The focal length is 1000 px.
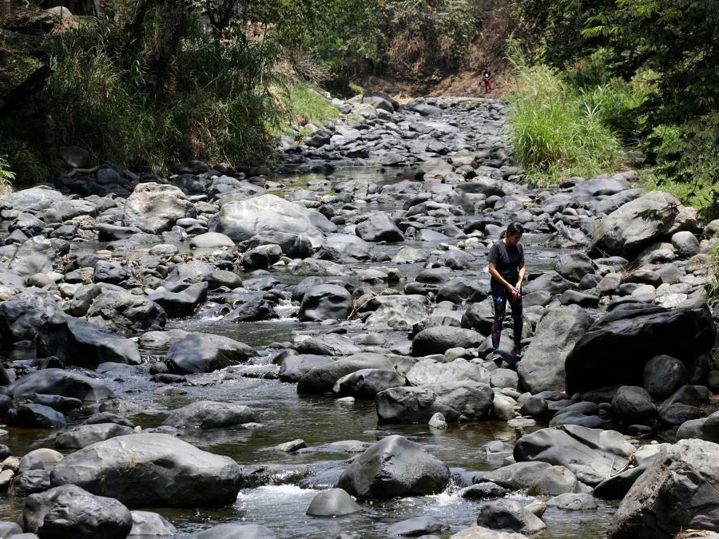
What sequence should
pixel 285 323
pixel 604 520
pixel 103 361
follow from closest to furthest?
pixel 604 520, pixel 103 361, pixel 285 323

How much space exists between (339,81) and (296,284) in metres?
32.7

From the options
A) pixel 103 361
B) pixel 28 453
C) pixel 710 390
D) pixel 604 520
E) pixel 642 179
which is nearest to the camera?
pixel 604 520

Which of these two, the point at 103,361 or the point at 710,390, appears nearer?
the point at 710,390

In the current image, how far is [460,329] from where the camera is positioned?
29.7 feet

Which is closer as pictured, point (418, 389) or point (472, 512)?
point (472, 512)

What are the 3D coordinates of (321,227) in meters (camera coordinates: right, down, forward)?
(-0.59, -0.66, 15.43)

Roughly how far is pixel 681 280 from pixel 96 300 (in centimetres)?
620

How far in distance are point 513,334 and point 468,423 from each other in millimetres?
1905

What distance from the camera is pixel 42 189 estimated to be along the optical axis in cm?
1654

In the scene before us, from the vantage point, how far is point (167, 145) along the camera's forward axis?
820 inches

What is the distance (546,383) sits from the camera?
7680mm

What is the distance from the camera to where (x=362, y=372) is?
25.7ft

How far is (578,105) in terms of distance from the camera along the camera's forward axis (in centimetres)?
2073

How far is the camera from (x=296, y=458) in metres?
6.30

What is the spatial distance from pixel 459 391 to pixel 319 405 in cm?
114

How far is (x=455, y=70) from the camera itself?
2060 inches

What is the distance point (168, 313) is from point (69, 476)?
5542 mm

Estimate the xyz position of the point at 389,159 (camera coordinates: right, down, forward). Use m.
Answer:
(0.77, -2.84, 25.62)

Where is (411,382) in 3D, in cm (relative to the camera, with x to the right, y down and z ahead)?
(40, 88, 781)

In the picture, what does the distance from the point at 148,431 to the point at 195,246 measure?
25.5 feet

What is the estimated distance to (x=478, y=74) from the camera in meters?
51.3

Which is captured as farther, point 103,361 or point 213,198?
point 213,198
